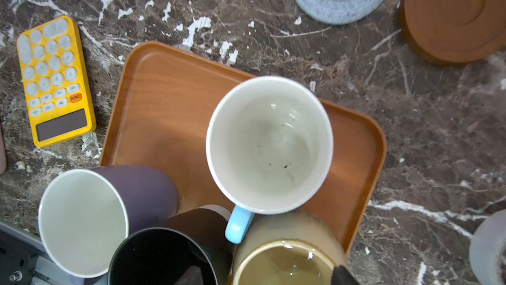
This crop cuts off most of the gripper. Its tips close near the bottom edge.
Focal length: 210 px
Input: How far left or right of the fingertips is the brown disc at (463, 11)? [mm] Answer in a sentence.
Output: Lining my fingers up with the brown disc at (463, 11) takes a sideways move of 197 millimetres right.
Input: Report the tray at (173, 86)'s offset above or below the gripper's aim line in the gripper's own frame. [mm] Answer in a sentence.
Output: For the arm to point straight at the tray at (173, 86), its up/down shift in the gripper's own frame is 48 millimetres up.
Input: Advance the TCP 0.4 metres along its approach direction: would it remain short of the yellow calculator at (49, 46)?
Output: no
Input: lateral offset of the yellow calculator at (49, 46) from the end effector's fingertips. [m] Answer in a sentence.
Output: Seen from the wrist camera, the yellow calculator at (49, 46) is offset from the fingertips by 0.263 metres left.
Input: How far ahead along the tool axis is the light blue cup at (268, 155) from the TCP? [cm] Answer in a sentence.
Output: The light blue cup at (268, 155) lies ahead of the gripper tips, along the gripper axis, by 14.9 centimetres.
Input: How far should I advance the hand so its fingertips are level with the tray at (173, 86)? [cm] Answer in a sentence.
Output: Along the tool axis, the tray at (173, 86) sits beyond the tool tip by 19.9 centimetres.
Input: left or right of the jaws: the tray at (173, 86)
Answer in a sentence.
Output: Measured against the claw, the tray at (173, 86) lies left.
